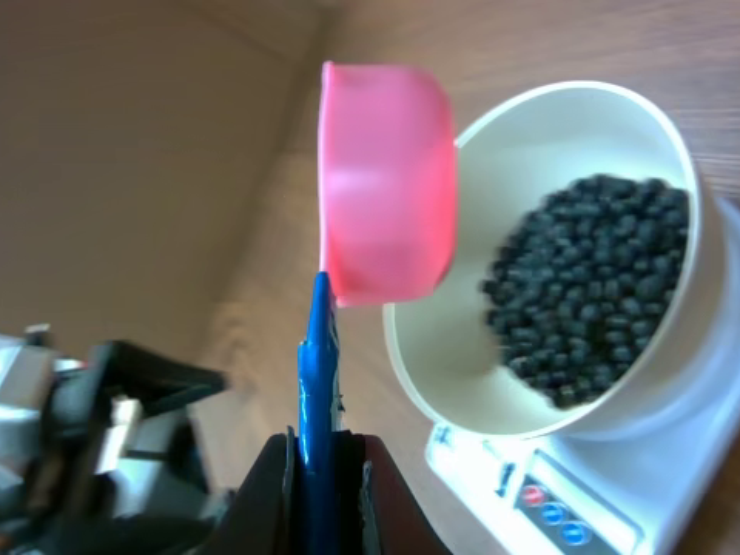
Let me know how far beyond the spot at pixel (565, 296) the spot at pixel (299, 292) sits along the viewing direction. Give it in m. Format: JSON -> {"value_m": 0.402}
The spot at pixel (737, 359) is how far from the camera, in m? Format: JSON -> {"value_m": 0.219}
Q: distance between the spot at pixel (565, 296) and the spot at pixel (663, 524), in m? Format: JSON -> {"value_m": 0.107}
